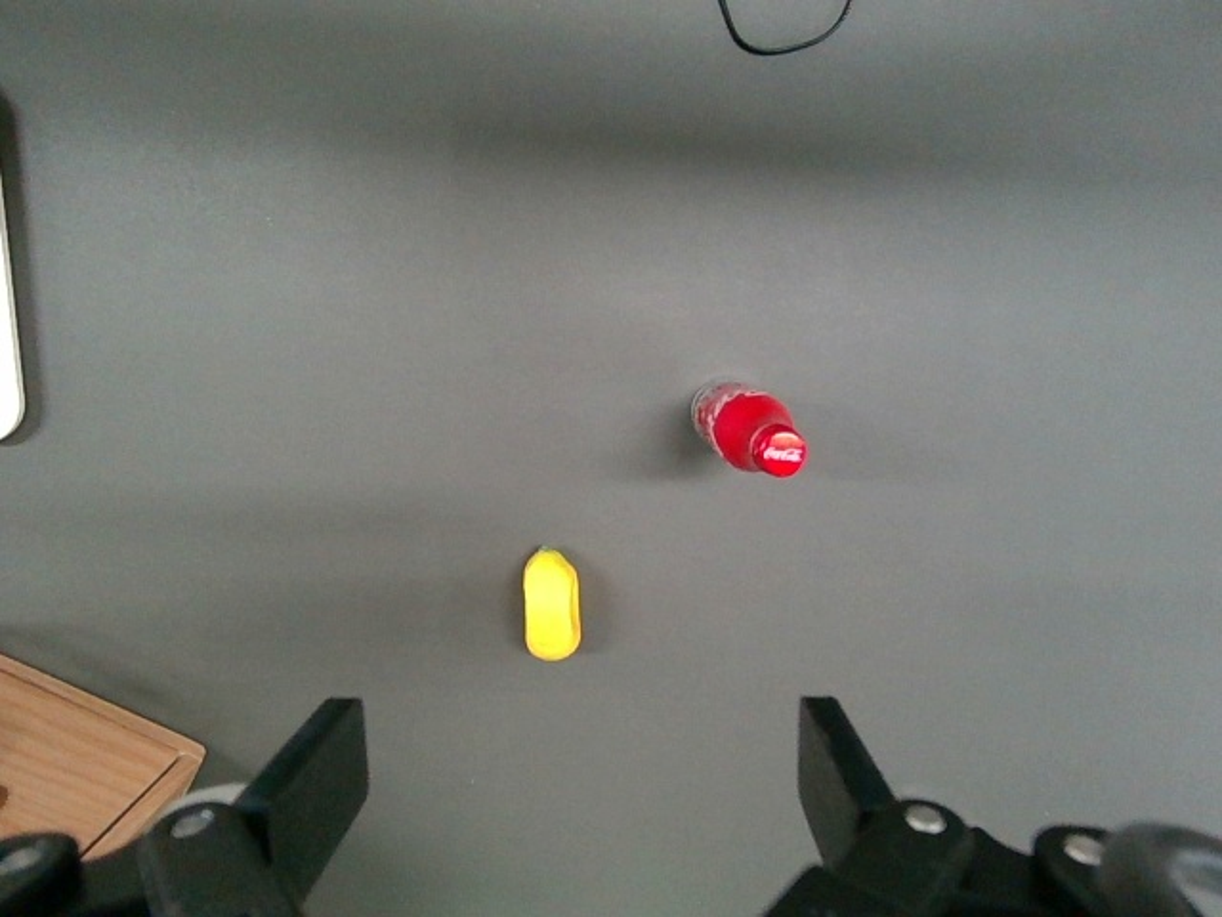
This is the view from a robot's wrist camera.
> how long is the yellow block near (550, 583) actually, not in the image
Roughly 3.3 in
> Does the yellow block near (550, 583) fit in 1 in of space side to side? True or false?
False
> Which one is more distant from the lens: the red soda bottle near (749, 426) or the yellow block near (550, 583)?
The yellow block
